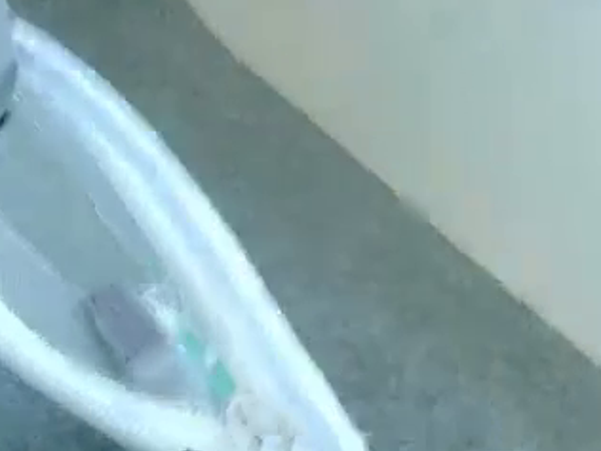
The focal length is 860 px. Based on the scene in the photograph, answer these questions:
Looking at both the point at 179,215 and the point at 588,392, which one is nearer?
the point at 179,215

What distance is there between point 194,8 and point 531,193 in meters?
0.34

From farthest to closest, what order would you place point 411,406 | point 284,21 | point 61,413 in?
1. point 284,21
2. point 411,406
3. point 61,413

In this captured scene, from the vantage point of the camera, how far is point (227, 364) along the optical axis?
0.493 feet

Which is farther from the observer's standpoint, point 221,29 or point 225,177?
point 221,29

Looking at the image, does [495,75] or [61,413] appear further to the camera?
[495,75]

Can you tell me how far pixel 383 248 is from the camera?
511mm

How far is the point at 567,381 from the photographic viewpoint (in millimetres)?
466

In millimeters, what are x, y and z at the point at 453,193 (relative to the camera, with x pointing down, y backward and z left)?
(-20, -556, -98)

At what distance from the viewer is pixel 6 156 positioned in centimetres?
19.5

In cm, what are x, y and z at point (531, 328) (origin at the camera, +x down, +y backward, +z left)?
(6.0, -50.1, -13.4)

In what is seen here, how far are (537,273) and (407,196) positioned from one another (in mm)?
104

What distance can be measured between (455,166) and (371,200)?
0.06 metres

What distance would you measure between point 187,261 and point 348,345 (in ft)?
0.88

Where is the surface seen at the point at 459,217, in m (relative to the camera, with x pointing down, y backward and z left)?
(-0.004, -0.555, -0.101)

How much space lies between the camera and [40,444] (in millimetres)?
293

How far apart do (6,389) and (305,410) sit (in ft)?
0.64

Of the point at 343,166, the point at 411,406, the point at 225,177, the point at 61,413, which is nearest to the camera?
the point at 61,413

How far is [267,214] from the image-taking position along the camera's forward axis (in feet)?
1.62

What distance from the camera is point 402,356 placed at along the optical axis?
42.6 cm

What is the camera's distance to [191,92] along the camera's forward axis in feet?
1.94

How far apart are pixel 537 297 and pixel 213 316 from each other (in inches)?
15.80

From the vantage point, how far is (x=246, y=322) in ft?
0.50
